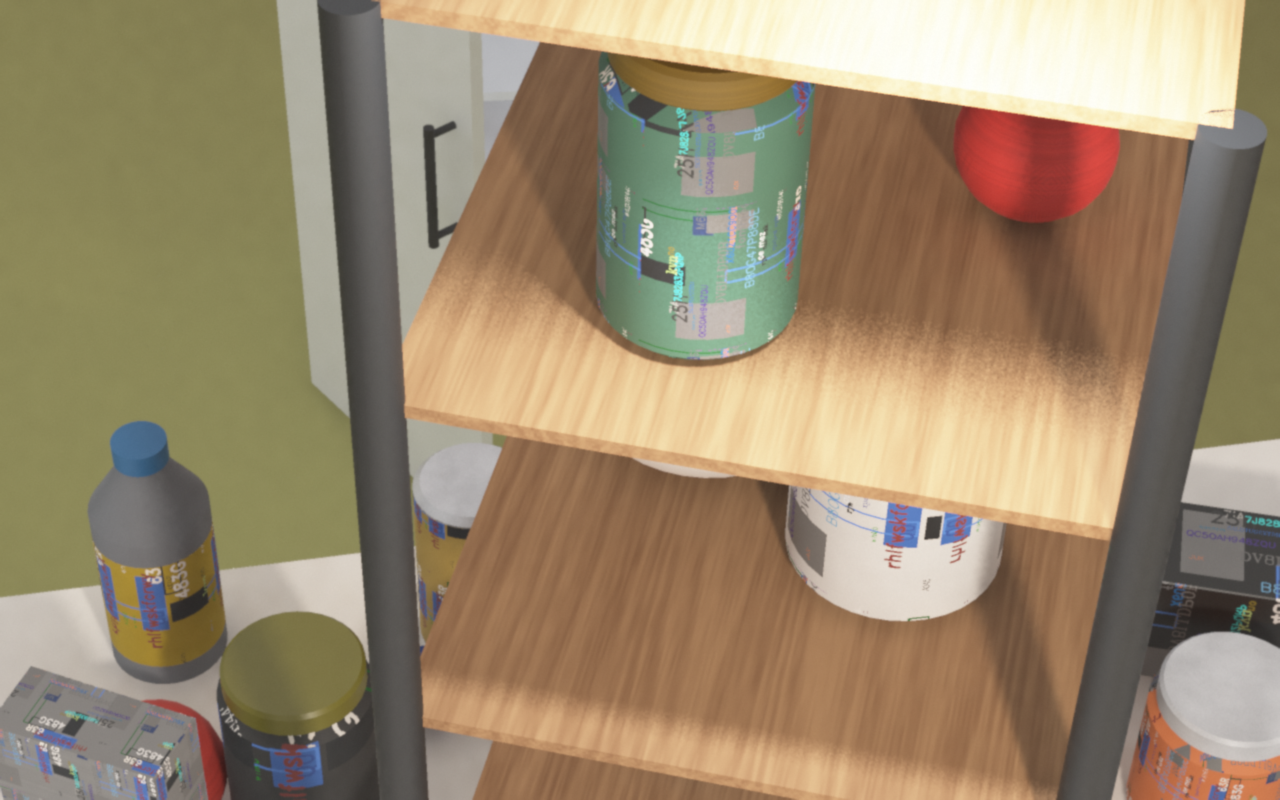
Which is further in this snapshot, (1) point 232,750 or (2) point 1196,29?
(1) point 232,750

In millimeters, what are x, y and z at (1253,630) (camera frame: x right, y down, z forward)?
(342, 129, 1412)

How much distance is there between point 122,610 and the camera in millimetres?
1399

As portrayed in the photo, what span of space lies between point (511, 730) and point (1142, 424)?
0.304 meters

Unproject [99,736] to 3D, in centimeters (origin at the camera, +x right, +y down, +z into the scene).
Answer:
(-25.2, 15.7, 117.9)

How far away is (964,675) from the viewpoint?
1006mm

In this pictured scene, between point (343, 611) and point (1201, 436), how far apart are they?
5.506ft

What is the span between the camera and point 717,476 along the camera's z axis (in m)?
1.061

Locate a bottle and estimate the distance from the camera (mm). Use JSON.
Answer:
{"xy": [157, 560], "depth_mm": 1368}

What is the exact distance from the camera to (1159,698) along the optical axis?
1.320 m

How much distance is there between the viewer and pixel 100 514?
1.366 metres

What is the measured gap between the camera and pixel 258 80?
3415 mm

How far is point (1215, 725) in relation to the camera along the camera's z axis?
1.297 meters

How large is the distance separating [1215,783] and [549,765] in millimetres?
363

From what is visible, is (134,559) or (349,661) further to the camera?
(134,559)

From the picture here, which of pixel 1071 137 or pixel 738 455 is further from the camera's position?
pixel 1071 137

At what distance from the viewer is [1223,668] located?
1.325 meters

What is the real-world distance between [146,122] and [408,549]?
252.5cm
